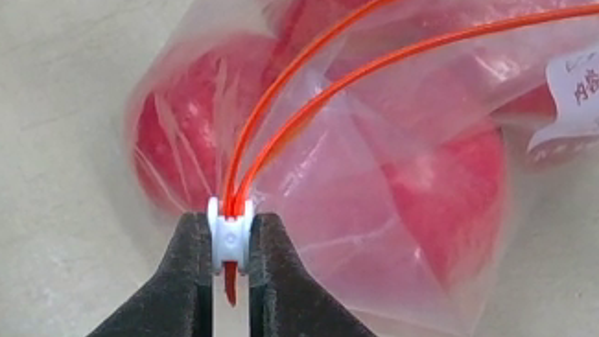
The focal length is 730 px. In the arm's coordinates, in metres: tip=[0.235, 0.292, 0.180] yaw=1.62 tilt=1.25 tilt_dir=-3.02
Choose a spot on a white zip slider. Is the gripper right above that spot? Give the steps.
White zip slider: pixel (233, 234)
Where the gripper would land: (323, 323)
Error right in the picture: about 0.004 m
Error up in the picture: about -0.005 m (as if seen from straight overhead; perspective puts the point's pixel above the landing spot)
Picture right, in the arm's axes = (cos(yaw), sin(yaw)) = (cos(1.62), sin(1.62)) = (-0.049, 0.999)
Picture up, in the arm's axes = (-sin(yaw), cos(yaw)) = (-0.999, -0.049)
Move = error right * picture right + error up * picture up = 0.004 * (-0.049, 0.999) + (-0.005) * (-0.999, -0.049) = (0.005, 0.004) m
Target = tip + move = (0.235, 0.292) + (0.005, 0.004) = (0.240, 0.296) m
Distance to move = sqrt(0.005^2 + 0.004^2) = 0.006 m
Lined up (within 0.02 m)? 0.006 < 0.02, so yes
